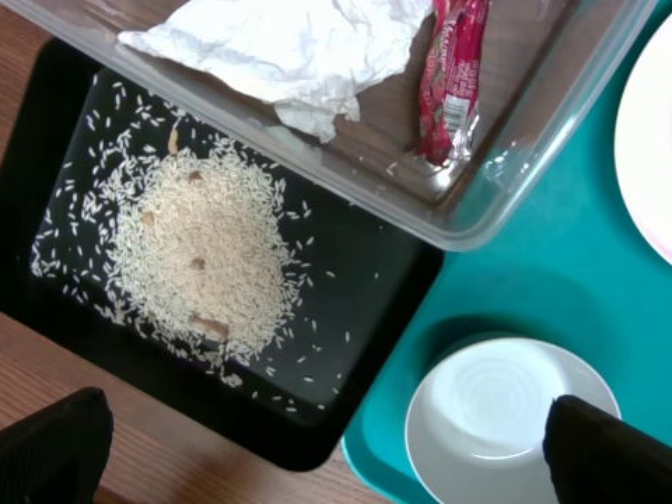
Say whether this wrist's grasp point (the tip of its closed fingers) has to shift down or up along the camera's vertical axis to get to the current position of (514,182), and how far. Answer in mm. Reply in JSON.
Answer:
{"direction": "up", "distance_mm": 62}

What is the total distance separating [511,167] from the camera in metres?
0.202

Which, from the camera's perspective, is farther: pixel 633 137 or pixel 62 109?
pixel 62 109

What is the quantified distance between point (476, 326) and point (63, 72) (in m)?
0.317

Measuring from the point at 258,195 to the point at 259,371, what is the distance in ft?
0.414

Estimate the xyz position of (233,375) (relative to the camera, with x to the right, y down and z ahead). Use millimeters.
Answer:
(-75, 90, 331)

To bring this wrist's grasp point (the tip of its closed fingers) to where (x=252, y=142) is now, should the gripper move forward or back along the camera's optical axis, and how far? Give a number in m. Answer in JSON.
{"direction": "forward", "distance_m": 0.118}

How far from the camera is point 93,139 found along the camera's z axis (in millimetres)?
316

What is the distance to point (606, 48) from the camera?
172 mm

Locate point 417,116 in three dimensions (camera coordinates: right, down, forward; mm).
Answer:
(51, -85, 284)

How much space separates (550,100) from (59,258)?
33.8 centimetres

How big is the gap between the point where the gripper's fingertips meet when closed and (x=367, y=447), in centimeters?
25.3

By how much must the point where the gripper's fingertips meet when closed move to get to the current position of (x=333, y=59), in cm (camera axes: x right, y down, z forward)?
(0.0, -14.0, 15.5)

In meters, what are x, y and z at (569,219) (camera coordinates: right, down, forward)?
(0.146, -0.021, 0.284)

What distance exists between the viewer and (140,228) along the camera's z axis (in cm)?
32.1

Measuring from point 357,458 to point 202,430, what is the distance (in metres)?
0.119

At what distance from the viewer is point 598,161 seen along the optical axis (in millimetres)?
276

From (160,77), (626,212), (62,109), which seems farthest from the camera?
(62,109)

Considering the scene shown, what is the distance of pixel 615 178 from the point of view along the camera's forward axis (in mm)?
277

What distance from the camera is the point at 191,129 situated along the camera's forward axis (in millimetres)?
306

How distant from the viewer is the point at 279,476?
0.341 meters

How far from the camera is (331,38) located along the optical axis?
24.3cm

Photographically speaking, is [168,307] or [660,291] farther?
[168,307]

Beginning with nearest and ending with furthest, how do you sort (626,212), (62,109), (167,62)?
(167,62), (626,212), (62,109)

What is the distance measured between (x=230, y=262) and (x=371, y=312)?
103 mm

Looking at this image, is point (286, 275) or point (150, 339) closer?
point (286, 275)

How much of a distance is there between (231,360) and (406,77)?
0.226 metres
